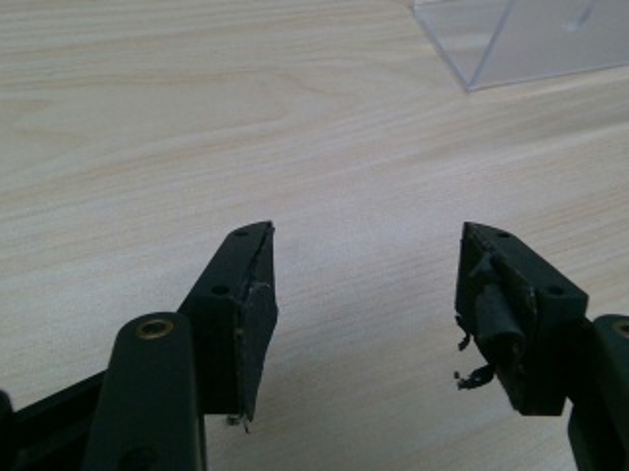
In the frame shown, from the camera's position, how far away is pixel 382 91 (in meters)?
0.179

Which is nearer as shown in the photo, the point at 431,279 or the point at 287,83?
the point at 431,279

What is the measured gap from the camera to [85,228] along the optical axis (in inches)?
5.41

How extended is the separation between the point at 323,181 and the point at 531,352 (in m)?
0.097

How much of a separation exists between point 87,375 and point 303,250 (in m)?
0.070

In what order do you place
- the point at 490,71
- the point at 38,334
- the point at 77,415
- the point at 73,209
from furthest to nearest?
the point at 490,71 > the point at 73,209 > the point at 38,334 > the point at 77,415

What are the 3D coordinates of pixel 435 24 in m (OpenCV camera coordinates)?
(0.059, -0.102, 0.203)

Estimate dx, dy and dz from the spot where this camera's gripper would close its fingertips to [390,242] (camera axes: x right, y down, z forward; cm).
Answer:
(1.1, -0.5, 3.0)

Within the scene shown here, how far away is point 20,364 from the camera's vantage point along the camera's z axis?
0.116 m

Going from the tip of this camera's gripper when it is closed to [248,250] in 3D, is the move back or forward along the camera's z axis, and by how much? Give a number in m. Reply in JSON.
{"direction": "back", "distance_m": 0.024}

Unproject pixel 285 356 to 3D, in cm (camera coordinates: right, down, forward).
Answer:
(-0.8, 3.4, 12.2)

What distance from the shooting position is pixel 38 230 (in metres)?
0.136

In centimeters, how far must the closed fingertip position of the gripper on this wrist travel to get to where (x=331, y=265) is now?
2.6

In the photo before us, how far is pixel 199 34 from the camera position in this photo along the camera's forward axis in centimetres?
18.8

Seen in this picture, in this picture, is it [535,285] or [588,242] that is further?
[588,242]

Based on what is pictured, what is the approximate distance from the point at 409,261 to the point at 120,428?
105 mm

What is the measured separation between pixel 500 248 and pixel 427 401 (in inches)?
2.16

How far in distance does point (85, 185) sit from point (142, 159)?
20 mm

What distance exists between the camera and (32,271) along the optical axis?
5.08 inches

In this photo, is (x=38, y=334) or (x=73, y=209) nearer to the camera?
(x=38, y=334)

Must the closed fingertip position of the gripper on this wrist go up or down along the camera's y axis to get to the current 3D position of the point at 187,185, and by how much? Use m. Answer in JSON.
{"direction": "up", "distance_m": 0.025}

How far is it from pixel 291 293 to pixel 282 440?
0.135 feet

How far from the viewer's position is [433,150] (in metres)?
0.165

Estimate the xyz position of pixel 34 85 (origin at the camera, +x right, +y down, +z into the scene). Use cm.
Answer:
(-10.6, -5.7, 16.6)

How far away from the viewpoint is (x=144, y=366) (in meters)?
0.061

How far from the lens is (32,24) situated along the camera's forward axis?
18.2 centimetres

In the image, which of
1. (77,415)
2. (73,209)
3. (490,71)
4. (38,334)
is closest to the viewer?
(77,415)
